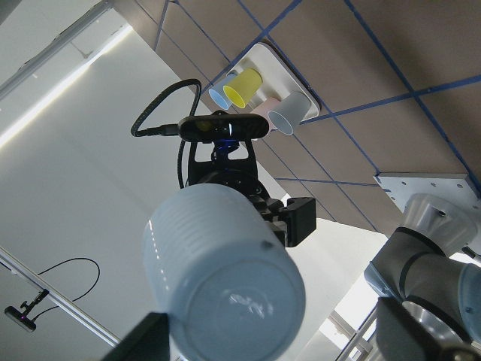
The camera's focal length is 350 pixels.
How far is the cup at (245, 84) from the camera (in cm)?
89.7
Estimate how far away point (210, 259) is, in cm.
13.1
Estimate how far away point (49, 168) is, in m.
2.174
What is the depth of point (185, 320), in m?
0.130
